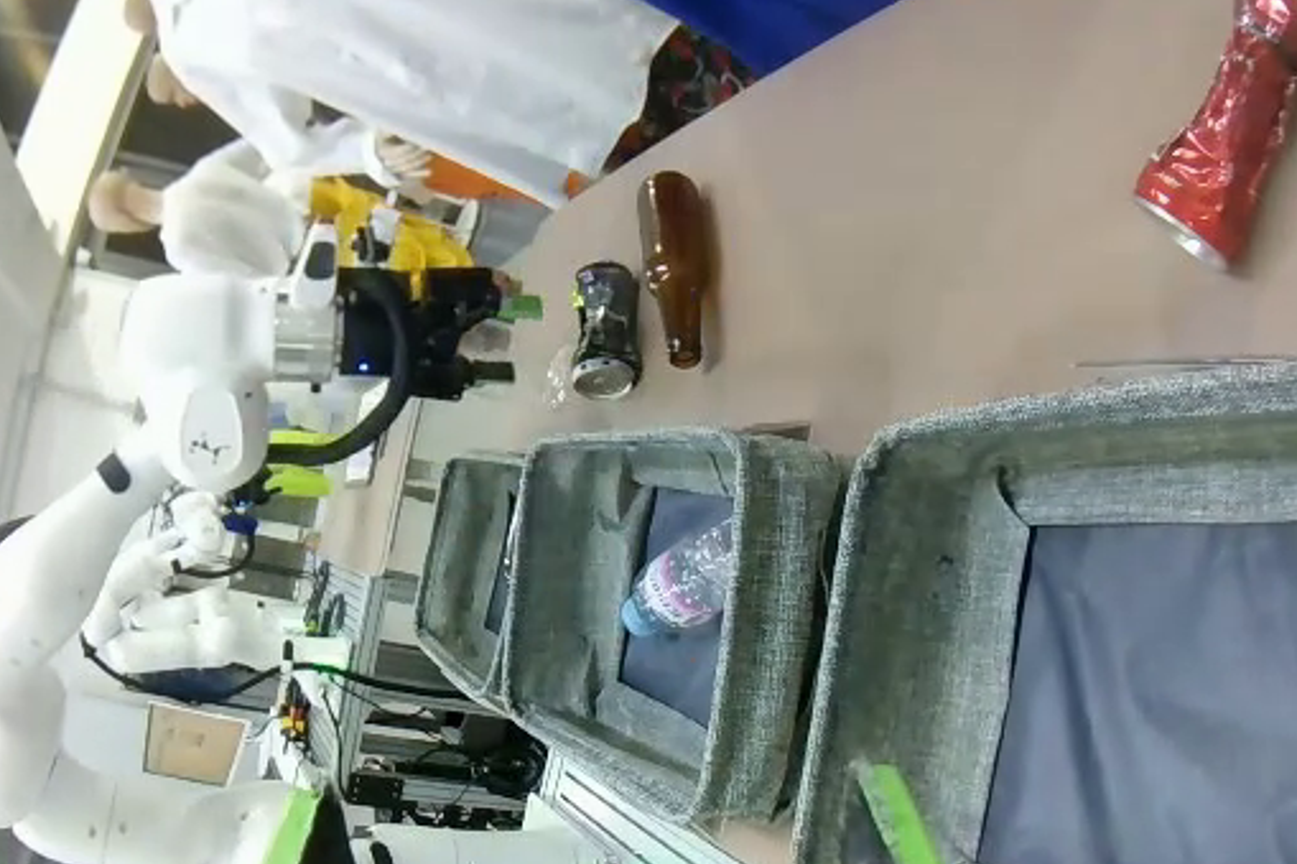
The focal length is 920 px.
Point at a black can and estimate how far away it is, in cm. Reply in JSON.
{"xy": [605, 286], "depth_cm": 84.0}
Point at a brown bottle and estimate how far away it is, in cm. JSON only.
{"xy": [666, 205], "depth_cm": 74.0}
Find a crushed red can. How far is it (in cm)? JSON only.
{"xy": [1198, 184], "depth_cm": 28.4}
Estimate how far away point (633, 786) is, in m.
0.563
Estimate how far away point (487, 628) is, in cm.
105.2
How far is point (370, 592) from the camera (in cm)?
235.0
